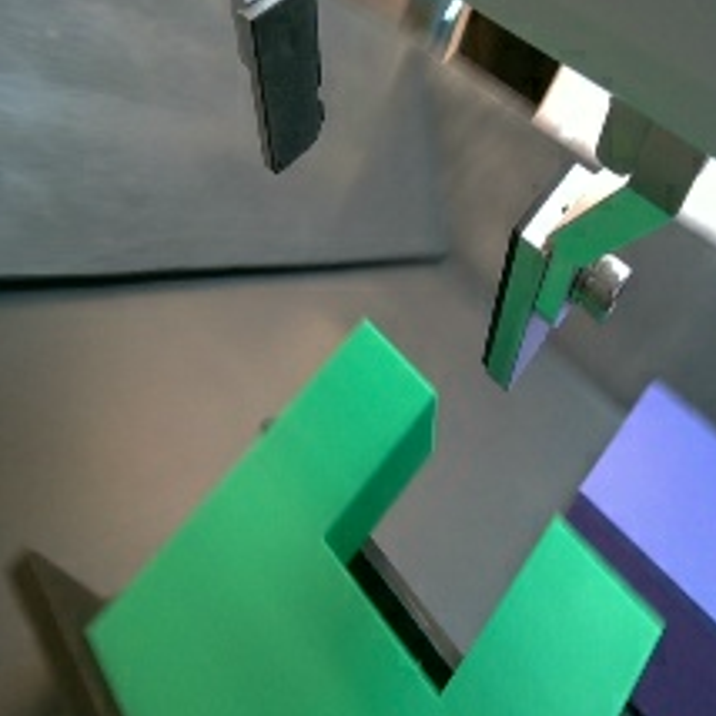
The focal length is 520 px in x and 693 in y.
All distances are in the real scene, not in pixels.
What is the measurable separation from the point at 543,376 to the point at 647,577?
0.878 ft

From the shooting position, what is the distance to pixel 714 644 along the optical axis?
216 mm

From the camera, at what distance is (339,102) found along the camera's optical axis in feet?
1.56

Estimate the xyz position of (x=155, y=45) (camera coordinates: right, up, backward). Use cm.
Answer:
(-13.0, 15.1, -33.1)

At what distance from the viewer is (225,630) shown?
0.13 meters

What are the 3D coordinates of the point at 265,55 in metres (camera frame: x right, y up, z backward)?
(-0.025, 0.062, -0.141)

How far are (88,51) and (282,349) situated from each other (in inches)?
6.69

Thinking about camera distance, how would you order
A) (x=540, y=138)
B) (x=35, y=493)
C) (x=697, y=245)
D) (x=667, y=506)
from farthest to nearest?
(x=540, y=138) → (x=697, y=245) → (x=667, y=506) → (x=35, y=493)

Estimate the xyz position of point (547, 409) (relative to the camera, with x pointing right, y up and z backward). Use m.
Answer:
(0.159, -0.032, -0.436)

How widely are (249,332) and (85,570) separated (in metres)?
0.16

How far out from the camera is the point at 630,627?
12.0 centimetres

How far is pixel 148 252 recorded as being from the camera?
0.31 meters

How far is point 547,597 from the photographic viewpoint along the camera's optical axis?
125mm

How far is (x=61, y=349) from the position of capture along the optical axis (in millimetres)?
243

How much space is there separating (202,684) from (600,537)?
188mm

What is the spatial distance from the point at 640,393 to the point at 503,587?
312mm

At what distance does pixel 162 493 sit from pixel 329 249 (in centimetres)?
25.5

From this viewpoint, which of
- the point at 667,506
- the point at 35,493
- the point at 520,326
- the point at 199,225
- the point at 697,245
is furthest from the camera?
the point at 697,245

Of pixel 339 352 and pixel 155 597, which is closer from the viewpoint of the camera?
pixel 155 597

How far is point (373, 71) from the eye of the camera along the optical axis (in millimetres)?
530

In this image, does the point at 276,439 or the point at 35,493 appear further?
the point at 35,493

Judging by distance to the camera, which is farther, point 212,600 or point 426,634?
point 426,634

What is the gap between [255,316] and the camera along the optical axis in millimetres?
339
